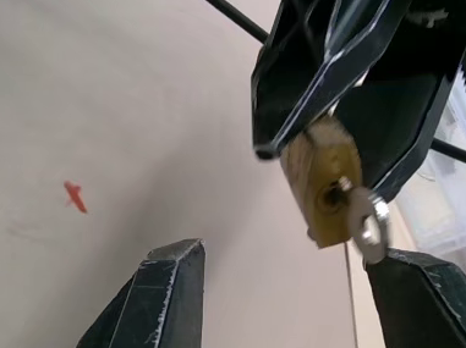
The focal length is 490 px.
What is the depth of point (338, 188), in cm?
9.0
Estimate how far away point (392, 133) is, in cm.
12.4
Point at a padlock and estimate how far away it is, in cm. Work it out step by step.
Pixel: (321, 184)
Opposite edges: (308, 128), (350, 236)
Span in pixels = sqrt((350 - 308)**2 + (236 - 128)**2) = 116 px
Real span ~ 2.3 cm
Distance from the camera = focal length * real span / span in pixels = 490 * 2.3 / 116 = 9.7 cm
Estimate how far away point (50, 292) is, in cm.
18.2
